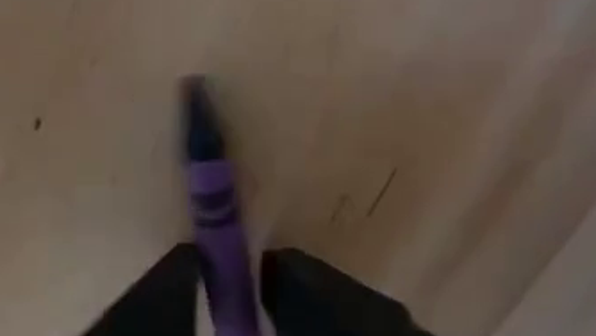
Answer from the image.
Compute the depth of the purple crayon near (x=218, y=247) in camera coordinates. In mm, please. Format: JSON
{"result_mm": 95}
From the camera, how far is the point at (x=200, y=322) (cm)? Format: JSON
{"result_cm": 10.3}
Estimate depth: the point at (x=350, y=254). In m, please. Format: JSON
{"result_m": 0.099}
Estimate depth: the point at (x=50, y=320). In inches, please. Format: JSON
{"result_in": 3.9}
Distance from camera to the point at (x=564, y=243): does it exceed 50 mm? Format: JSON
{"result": true}
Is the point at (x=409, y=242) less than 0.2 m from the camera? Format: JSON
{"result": true}
